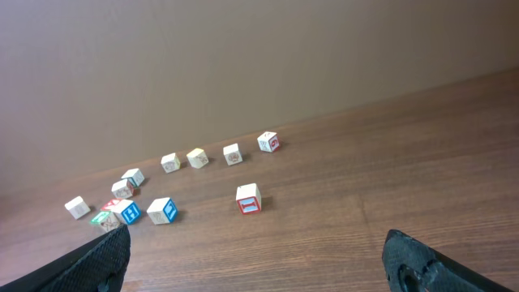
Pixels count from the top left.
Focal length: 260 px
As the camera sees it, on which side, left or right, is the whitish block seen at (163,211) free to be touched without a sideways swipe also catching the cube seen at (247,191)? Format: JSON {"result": "left"}
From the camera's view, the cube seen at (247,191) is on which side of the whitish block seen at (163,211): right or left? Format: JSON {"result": "right"}
